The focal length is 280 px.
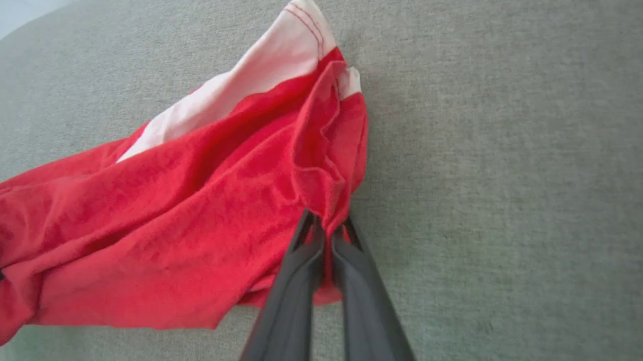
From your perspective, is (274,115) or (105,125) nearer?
(274,115)

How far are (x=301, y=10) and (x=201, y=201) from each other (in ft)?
0.340

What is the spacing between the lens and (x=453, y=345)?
4.89 inches

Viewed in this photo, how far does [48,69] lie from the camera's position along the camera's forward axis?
0.302 metres

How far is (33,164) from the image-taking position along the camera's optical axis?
252mm

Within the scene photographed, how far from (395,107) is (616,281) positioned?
4.83 inches

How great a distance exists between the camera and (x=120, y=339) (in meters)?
0.184

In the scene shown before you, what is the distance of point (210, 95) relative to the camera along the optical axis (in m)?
0.140

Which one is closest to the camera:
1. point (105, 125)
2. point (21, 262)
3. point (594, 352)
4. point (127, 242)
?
point (594, 352)

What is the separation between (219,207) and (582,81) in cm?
18.3

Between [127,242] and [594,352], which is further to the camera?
[127,242]

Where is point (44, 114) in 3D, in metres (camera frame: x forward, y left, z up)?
(0.271, 0.271, 0.065)

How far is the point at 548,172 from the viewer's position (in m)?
0.125

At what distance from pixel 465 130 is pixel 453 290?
77 millimetres

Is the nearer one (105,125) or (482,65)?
(482,65)

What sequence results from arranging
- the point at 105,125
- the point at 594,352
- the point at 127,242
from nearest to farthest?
the point at 594,352, the point at 127,242, the point at 105,125

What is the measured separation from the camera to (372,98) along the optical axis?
0.160 metres

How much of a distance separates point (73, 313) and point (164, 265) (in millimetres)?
79

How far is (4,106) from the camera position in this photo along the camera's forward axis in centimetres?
31.6

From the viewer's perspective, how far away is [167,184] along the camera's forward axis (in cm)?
14.2

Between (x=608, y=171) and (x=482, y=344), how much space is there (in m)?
0.094

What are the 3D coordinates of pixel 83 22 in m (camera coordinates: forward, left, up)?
(0.318, 0.278, 0.184)

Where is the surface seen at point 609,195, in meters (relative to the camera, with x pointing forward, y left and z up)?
(0.116, -0.124, -0.006)
